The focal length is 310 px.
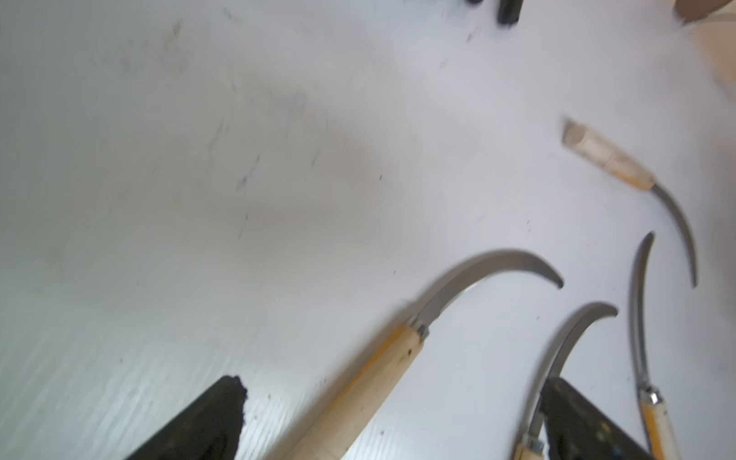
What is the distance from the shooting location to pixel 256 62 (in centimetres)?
18.9

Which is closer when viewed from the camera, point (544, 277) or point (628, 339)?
point (544, 277)

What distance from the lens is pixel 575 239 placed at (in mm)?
278

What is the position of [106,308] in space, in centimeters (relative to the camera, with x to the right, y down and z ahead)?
(-12.7, 3.5, 16.1)

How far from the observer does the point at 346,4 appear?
8.29 inches

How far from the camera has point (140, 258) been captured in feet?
0.545

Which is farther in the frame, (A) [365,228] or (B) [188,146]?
(A) [365,228]

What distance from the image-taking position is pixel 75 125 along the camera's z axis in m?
0.160

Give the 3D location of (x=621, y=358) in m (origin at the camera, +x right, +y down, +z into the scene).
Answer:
(0.258, 0.123, 0.292)

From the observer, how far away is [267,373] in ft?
0.602

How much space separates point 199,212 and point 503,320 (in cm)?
22.7

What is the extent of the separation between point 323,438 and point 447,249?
0.139m

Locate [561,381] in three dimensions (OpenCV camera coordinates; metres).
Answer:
(0.057, 0.041, 0.086)

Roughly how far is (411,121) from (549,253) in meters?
0.169

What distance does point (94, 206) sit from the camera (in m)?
0.161

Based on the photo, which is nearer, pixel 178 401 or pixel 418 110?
pixel 178 401

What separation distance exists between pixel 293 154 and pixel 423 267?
0.114 m

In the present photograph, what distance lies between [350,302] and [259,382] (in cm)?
6.6

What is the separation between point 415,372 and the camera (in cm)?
21.4

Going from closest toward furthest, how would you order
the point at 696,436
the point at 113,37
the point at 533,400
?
the point at 113,37 → the point at 533,400 → the point at 696,436

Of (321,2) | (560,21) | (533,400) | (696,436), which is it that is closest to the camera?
(321,2)

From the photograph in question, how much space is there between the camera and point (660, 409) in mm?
281

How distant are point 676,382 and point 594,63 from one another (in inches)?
13.86
